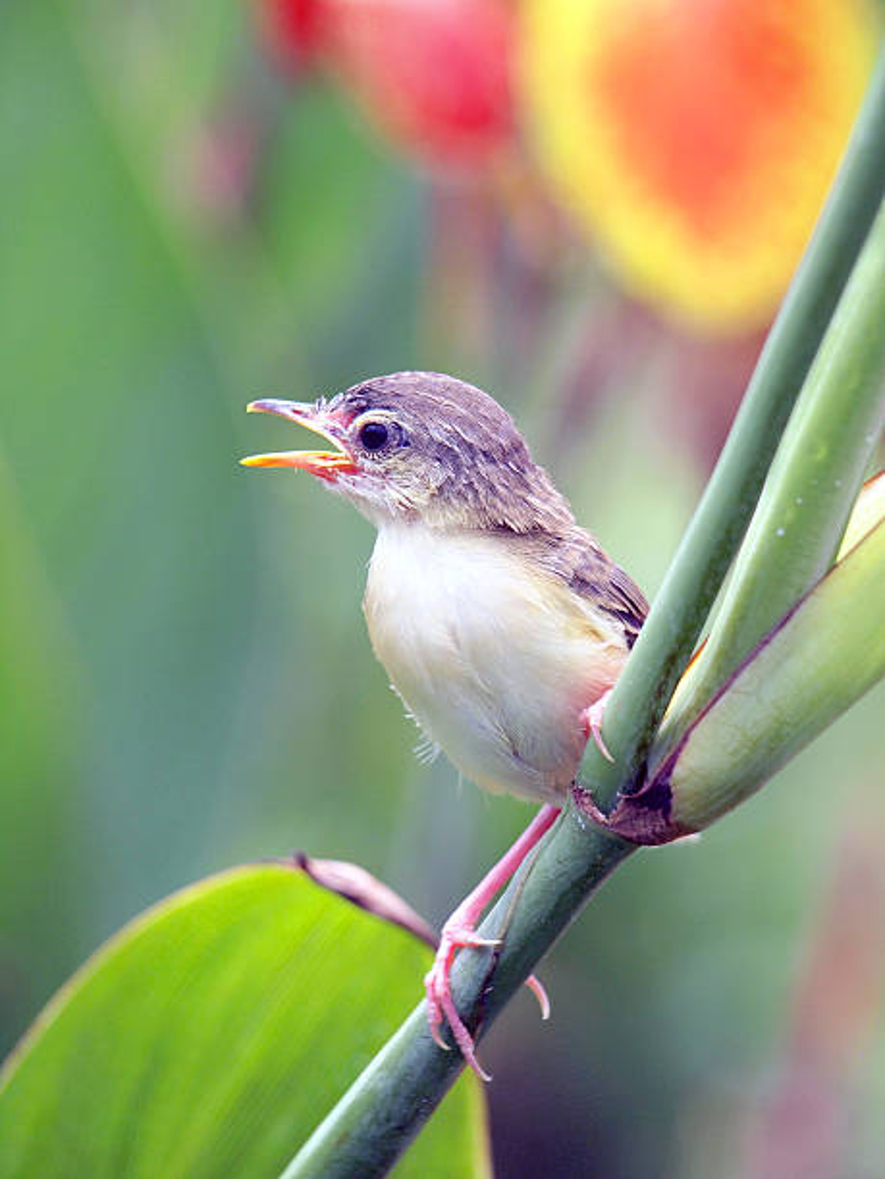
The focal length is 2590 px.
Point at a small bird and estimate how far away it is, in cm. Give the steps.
Location: (475, 603)
Opposite edges: (417, 372), (544, 1008)
Size in pixels = √((544 − 417)² + (1008 − 372)²) = 649 px
Real size ≈ 5.6 cm
Depth = focal length × real size / size in pixels = 2590 × 5.6 / 649 = 22.3 cm
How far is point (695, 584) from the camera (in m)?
0.175
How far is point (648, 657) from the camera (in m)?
0.179
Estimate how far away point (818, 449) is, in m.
0.178
